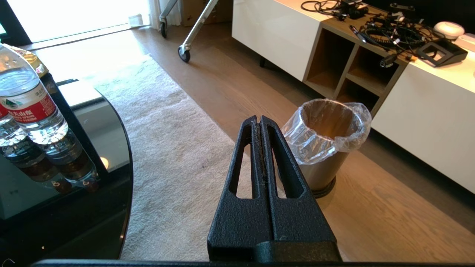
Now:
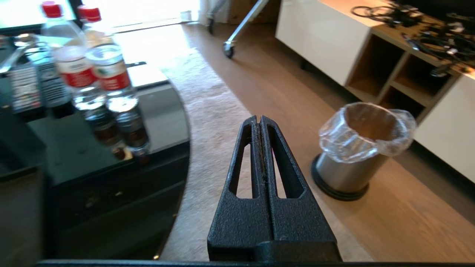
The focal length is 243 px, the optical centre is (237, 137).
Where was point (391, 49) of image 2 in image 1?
[342, 42]
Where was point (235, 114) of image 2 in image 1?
[196, 121]
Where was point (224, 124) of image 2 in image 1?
[185, 133]
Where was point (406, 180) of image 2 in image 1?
[369, 168]
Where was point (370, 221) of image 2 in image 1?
[340, 216]
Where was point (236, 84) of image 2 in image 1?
[195, 89]
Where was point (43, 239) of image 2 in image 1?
out of view
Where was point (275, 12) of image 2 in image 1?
[229, 10]
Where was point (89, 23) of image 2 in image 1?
out of view
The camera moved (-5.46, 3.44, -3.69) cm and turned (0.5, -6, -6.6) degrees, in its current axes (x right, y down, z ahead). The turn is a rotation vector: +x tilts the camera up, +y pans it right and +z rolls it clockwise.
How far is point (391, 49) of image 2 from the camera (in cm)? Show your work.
In image 1: (342, 42)
Lens distortion: small
Corrected for the turn = (342, 42) rotated by (-0.5, 6, 6.6) degrees = (384, 54)
Disparity in x = 384 - 391 = -7 px, too small to triangulate
Depth ≈ 111.2 cm
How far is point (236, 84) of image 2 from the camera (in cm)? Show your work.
In image 1: (195, 89)
Lens distortion: small
Corrected for the turn = (195, 89) rotated by (-0.5, 6, 6.6) degrees = (226, 89)
Disparity in x = 226 - 236 = -10 px
Pixels from centre = 226 - 237 = -11 px
Depth = (focal length · move right - pixels from centre · move ahead) / disparity = (243 · (-5.46) - (-11) · (-3.69)) / (-10) = (-1326.78 - 40.59) / (-10) = -1367.37 / (-10) = 136.7 cm
